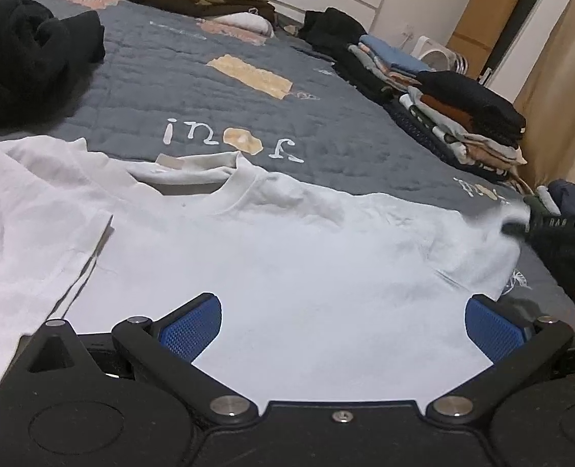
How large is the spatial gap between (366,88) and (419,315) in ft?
3.169

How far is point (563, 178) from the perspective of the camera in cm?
130.1

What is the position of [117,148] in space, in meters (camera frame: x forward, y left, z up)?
(0.372, 0.184, 0.086)

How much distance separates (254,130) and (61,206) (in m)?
0.348

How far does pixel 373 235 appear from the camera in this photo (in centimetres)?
39.2

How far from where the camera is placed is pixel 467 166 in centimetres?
84.2

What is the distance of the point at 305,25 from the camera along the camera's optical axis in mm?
1572

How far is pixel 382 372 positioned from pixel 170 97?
1.565 feet

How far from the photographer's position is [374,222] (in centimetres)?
41.3

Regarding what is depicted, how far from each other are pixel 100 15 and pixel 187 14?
430 mm

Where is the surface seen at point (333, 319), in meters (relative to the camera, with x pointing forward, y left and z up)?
(0.281, -0.033, -0.065)

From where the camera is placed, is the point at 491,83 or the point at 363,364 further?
the point at 491,83

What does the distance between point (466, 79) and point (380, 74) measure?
296mm

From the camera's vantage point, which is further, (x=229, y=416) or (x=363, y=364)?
(x=363, y=364)

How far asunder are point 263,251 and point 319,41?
1.418 metres

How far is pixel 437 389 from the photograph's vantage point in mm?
254

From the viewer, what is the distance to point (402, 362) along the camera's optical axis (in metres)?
0.266

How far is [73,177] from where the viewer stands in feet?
0.924

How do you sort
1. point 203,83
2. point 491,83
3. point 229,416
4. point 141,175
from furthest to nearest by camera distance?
point 491,83
point 203,83
point 141,175
point 229,416

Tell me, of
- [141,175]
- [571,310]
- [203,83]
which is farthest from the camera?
[203,83]

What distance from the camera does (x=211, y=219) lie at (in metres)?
0.325

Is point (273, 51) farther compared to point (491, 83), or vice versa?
point (491, 83)

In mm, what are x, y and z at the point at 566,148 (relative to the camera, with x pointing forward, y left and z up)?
(1289, -1189, 352)
